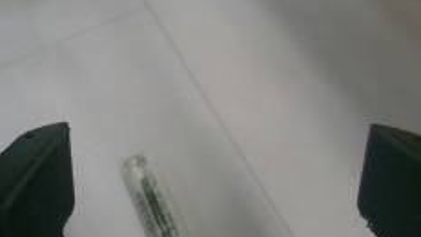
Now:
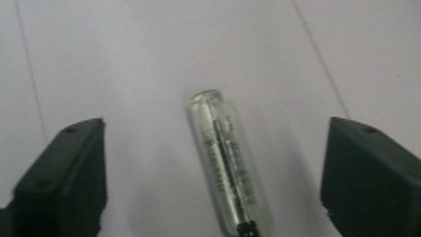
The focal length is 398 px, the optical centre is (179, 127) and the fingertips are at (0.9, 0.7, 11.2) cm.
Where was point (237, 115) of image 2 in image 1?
[161, 173]
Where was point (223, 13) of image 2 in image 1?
[143, 98]
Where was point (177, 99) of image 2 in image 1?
[113, 167]
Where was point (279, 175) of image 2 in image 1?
[199, 215]
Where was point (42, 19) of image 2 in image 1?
[9, 122]
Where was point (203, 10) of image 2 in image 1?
[128, 97]
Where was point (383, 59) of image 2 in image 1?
[267, 113]
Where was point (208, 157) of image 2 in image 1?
[140, 204]
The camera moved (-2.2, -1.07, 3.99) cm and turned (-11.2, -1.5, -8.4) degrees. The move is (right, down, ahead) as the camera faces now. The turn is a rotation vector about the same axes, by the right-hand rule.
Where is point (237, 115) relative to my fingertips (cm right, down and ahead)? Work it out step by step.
Match in image 1: (161, 173)
Lens distortion: small
Corrected for the turn = (161, 173) rotated by (11.2, 1.5, 8.4) degrees = (171, 93)
Shift in x = 171 - 237 = -66 px
Pixels from centre = 171 - 179 = -8 px
Depth = (focal length * move right - pixels from centre * move ahead) / shift = (398 * (-2.2) - (-8) * 3.99) / (-66) = (-875.6 - (-31.92)) / (-66) = -843.68 / (-66) = 12.8 cm
Right of the camera = (x - centre x) * depth / focal length = (237 - 179) * 12.8 / 398 = 1.9 cm
Down from the camera = (y - centre y) * depth / focal length = (115 - 127) * 12.8 / 398 = -0.4 cm
Offset = (right, down, depth) - fingertips = (1.9, -0.4, 12.8) - (0.9, 0.7, 11.2) = (1.0, -1.1, 1.6) cm
Would closing now pinch that exact spot? no
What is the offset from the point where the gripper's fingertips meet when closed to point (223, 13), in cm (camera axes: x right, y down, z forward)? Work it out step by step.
Match in image 1: (143, 98)
Lens distortion: small
Corrected for the turn = (143, 98) rotated by (11.2, 1.5, 8.4) degrees = (163, 14)
Shift in x = 163 - 223 = -60 px
Pixels from centre = 163 - 179 = -16 px
Depth = (focal length * move right - pixels from centre * move ahead) / shift = (398 * (-2.2) - (-16) * 3.99) / (-60) = (-875.6 - (-63.84)) / (-60) = -811.76 / (-60) = 13.5 cm
Right of the camera = (x - centre x) * depth / focal length = (223 - 179) * 13.5 / 398 = 1.5 cm
Down from the camera = (y - centre y) * depth / focal length = (13 - 127) * 13.5 / 398 = -3.9 cm
Offset = (right, down, depth) - fingertips = (1.5, -3.9, 13.5) - (0.9, 0.7, 11.2) = (0.6, -4.6, 2.3) cm
Would closing now pinch that exact spot? no
